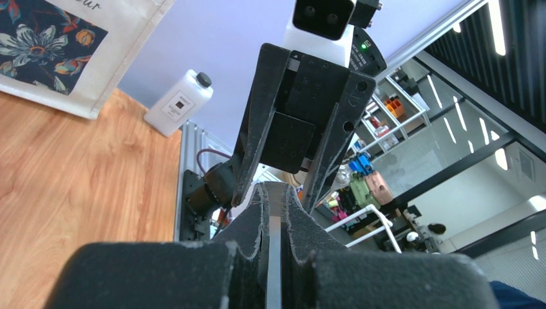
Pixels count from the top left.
Question: Looking at this photo, is point column 461, row 85 farther from the camera than point column 188, row 17?
Answer: Yes

Question: Give the depth of point column 464, row 55 relative to the camera. Give it in metres. Round it. Digits only.
Answer: 3.7

Question: point column 515, row 237 vs point column 20, row 251, which is further away
Answer: point column 515, row 237

Question: Is it point column 502, row 193 or point column 201, row 128 that's farther from the camera?
Answer: point column 502, row 193

